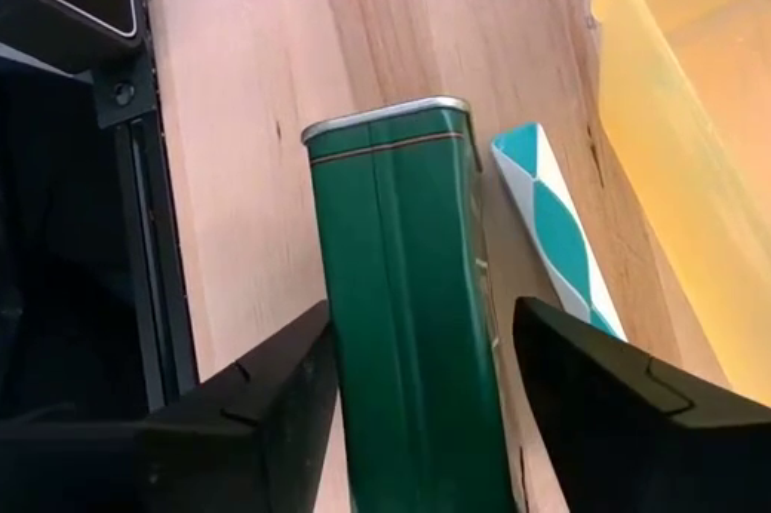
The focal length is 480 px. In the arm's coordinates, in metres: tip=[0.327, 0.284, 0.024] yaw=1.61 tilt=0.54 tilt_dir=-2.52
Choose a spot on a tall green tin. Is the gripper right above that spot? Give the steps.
Tall green tin: pixel (392, 154)
Spot straight below the gripper: (438, 327)
Error right in the image ≈ -0.001 m
Error up in the image ≈ 0.031 m
Image right, in the arm's axes = (cos(yaw), sin(yaw)) = (cos(1.61), sin(1.61)) = (-0.039, 0.999)
Image up, in the arm's axes = (-sin(yaw), cos(yaw)) = (-0.999, -0.039)
Move = error right · image right + error up · image up = -0.001 · (-0.039, 0.999) + 0.031 · (-0.999, -0.039) = (-0.031, -0.002) m
New position = tip + move = (0.327, 0.284) + (-0.031, -0.002) = (0.296, 0.282) m
Length of the move = √((-0.031)² + (-0.002)²) = 0.031 m
Lined up (within 0.02 m)? 0.031 ≥ 0.02, so no
